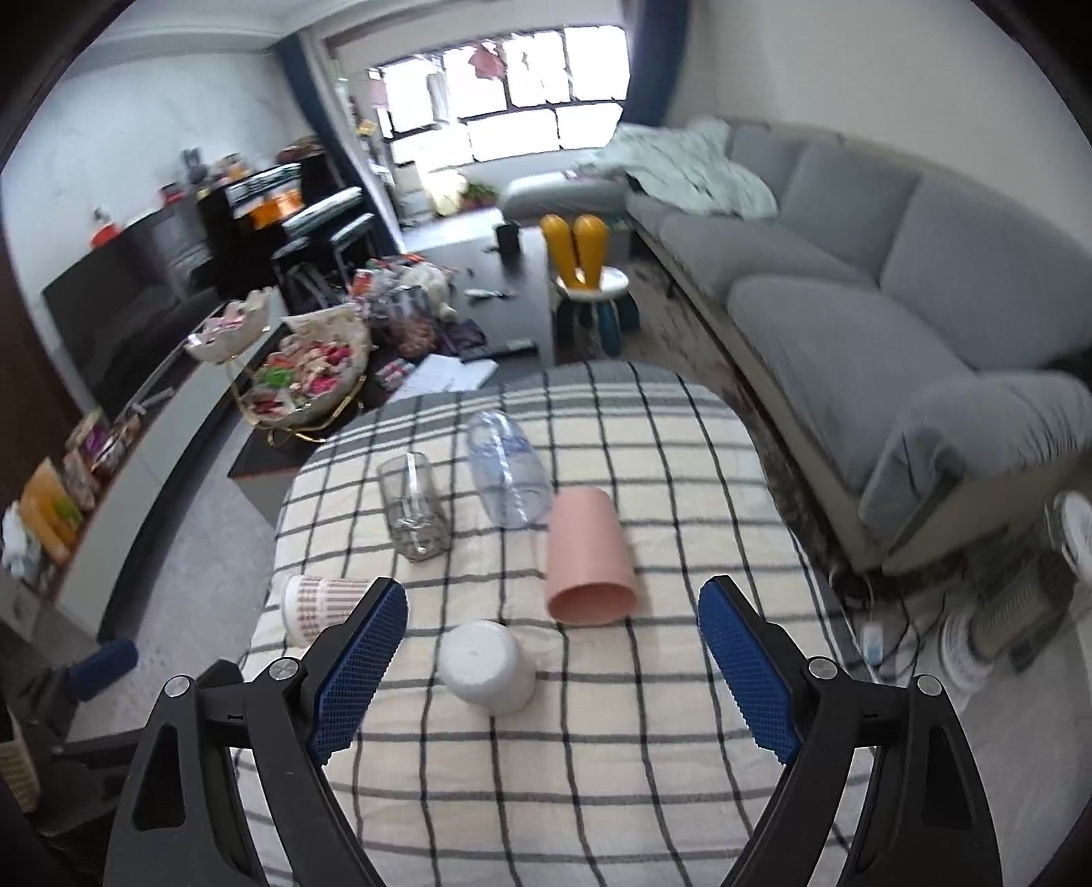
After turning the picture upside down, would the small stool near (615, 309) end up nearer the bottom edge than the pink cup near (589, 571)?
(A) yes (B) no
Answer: A
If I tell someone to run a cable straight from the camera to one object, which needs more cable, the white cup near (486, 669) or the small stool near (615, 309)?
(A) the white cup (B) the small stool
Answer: B
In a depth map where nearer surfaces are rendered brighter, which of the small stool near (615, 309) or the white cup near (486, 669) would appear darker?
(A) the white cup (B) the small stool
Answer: B
